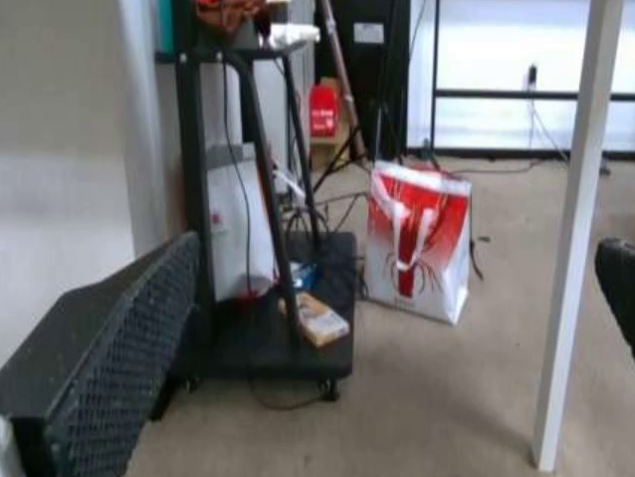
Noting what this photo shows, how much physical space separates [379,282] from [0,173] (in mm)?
936

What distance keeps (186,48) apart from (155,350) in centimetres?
97.1

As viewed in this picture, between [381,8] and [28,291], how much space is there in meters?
2.160

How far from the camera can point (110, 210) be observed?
962 millimetres

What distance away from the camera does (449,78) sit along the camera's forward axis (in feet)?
9.396

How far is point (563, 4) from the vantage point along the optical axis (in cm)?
267.4

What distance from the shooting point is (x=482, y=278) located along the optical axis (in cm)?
158.0

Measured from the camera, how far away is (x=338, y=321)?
46.45 inches

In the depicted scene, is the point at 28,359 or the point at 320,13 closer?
the point at 28,359

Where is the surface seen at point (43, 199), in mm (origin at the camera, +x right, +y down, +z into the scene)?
(-523, -56, 967)

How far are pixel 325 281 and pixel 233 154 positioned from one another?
0.384m

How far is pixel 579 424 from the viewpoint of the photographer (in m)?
1.005

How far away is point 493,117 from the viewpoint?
285.8 centimetres

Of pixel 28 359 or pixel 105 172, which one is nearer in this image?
pixel 28 359

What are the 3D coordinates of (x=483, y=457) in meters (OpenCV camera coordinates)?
(0.332, 0.328, 0.946)

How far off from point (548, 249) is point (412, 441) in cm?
106.8

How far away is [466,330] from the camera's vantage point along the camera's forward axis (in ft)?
4.361

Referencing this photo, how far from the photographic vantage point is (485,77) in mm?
2834

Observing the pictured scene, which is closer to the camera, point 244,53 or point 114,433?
point 114,433

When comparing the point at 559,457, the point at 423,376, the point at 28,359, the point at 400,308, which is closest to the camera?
the point at 28,359

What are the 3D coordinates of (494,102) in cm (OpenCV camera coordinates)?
(106.8, -61.5, 283.1)

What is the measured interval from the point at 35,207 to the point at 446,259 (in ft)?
3.157

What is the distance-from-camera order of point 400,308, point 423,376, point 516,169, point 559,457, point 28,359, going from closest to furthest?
point 28,359
point 559,457
point 423,376
point 400,308
point 516,169
